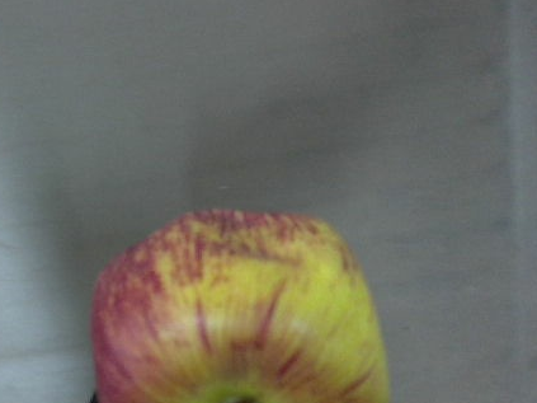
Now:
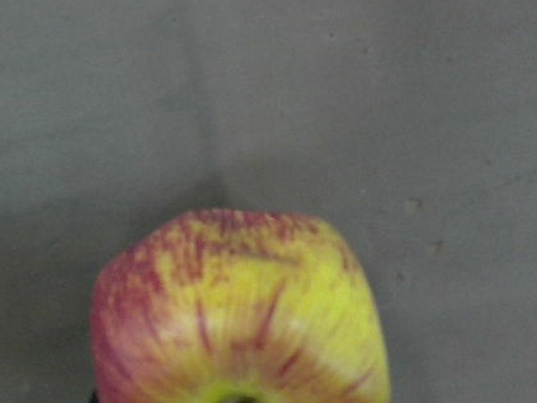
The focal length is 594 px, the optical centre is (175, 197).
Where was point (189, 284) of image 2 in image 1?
moved
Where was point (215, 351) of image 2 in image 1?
moved
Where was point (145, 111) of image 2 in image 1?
[468, 107]
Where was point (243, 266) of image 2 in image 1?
moved
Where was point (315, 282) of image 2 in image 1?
moved
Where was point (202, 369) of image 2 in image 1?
moved
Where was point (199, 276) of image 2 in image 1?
moved
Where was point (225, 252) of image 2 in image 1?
moved
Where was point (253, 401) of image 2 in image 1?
moved
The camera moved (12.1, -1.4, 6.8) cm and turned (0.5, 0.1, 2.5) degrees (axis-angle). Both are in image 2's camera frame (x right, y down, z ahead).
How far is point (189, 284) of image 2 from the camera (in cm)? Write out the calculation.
In image 1: it moved, so can't triangulate
Depth by eye: about 11.1 cm
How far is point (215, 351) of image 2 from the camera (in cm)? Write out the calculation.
In image 1: it moved, so can't triangulate
Depth by eye: about 10.8 cm
